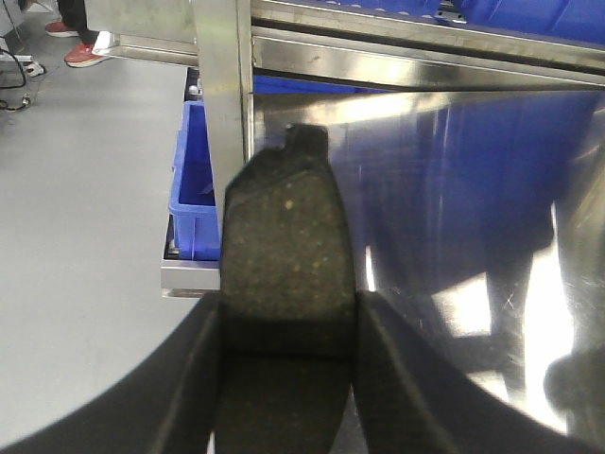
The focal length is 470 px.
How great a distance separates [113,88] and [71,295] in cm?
104.7

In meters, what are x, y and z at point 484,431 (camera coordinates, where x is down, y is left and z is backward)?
(0.030, -0.026, -0.063)

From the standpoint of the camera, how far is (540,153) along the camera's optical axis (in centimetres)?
52.3

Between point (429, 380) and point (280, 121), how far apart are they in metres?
0.508

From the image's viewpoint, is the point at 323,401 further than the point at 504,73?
No

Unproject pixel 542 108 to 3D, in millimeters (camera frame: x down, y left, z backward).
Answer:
(-124, -317, -591)

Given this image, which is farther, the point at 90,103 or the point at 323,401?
the point at 90,103

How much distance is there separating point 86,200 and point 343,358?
1600mm

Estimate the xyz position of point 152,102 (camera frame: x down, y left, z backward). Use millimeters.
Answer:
(-430, 572, -1937)

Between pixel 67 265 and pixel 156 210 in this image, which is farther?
pixel 156 210

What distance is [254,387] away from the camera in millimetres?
113

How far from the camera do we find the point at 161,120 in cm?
185.7

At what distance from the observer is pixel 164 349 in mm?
89

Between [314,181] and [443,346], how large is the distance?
11.19 inches

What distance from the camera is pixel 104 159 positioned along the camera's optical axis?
1.685 meters

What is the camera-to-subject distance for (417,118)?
0.562 metres

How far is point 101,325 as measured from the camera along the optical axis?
47.92 inches

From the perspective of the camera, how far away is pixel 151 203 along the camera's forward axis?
1.542 meters

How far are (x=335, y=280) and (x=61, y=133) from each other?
1910mm

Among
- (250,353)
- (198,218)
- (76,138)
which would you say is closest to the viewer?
(250,353)

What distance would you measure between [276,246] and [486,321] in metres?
0.307

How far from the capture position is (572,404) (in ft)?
1.021

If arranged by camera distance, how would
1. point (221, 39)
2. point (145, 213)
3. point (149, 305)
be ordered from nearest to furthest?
point (221, 39)
point (149, 305)
point (145, 213)
